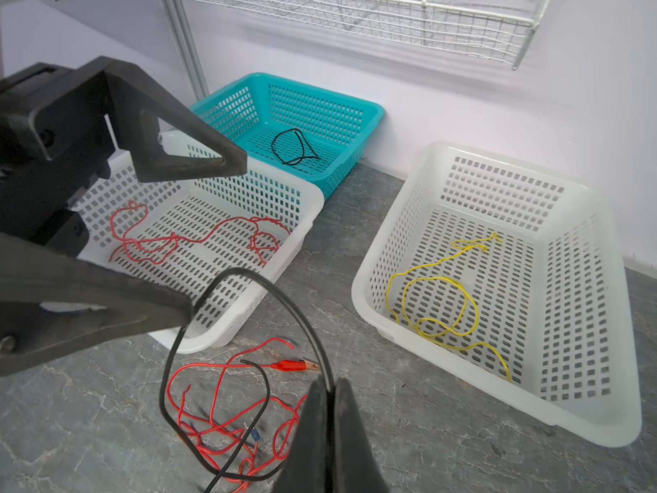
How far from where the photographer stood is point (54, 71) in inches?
5.09

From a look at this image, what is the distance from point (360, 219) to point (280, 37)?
40.5cm

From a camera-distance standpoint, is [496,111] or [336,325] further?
[496,111]

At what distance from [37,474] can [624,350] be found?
60.1 cm

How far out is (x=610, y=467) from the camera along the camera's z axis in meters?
0.302

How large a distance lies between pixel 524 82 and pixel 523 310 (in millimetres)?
314

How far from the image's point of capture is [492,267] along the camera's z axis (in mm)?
441

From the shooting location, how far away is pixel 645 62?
335 millimetres

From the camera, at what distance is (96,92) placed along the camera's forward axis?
13.6 cm

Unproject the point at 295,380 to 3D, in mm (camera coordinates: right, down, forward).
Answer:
(-41, 155, 354)

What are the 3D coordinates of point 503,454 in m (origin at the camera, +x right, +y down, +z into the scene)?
(0.189, 0.209, 0.310)

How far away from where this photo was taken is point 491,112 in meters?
0.458

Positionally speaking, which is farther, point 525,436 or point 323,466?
point 525,436

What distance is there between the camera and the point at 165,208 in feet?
1.717

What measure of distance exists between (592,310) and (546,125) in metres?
0.271

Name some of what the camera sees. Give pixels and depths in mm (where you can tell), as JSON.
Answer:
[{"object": "red alligator clip", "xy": [290, 365], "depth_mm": 354}, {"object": "black cable", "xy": [292, 145]}]

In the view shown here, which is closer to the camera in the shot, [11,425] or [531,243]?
[11,425]

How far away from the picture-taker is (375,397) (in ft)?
1.123
